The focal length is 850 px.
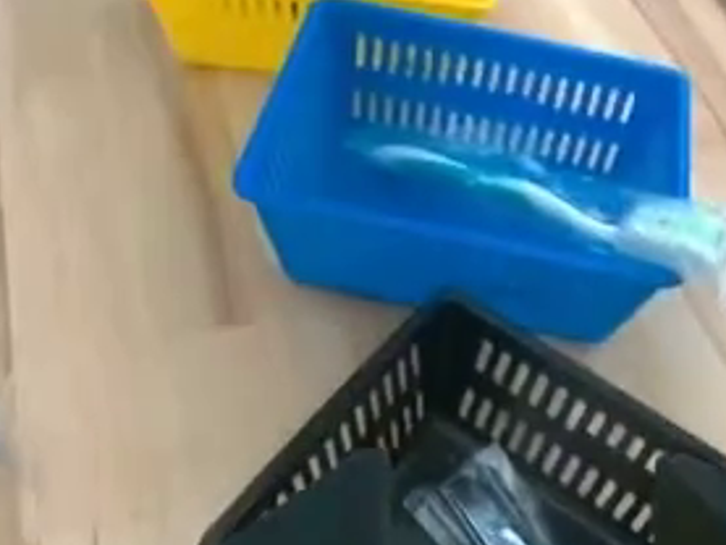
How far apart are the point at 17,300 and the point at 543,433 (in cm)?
19.6

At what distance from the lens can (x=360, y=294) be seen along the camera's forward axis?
0.33 m

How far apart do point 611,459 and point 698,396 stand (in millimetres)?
74

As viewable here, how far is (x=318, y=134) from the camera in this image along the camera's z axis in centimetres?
35.3

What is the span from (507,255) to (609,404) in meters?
0.06

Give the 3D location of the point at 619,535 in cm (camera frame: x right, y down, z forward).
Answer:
(8.4, 8.6, 26.7)

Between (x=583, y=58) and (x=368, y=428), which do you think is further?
(x=583, y=58)

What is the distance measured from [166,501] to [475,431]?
0.10 meters

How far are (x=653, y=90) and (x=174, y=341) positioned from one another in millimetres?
210

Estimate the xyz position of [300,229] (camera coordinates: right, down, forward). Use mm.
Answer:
(-20, -14, 299)

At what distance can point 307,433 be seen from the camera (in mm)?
237

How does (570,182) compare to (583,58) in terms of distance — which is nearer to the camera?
(570,182)

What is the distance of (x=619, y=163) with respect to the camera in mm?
363

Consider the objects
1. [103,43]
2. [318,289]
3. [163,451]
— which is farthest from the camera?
[103,43]

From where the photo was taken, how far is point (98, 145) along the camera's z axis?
375 millimetres

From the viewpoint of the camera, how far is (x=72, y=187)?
14.16 inches

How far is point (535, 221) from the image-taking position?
1.011 ft

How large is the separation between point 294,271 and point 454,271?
0.06 m

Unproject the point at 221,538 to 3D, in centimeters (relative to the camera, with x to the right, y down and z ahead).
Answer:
(-3.5, 6.7, 21.3)

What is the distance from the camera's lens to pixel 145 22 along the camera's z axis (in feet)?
1.40

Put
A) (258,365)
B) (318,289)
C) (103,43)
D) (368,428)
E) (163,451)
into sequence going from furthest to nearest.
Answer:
1. (103,43)
2. (318,289)
3. (258,365)
4. (163,451)
5. (368,428)

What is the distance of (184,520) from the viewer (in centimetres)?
27.4

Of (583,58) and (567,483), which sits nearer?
(567,483)
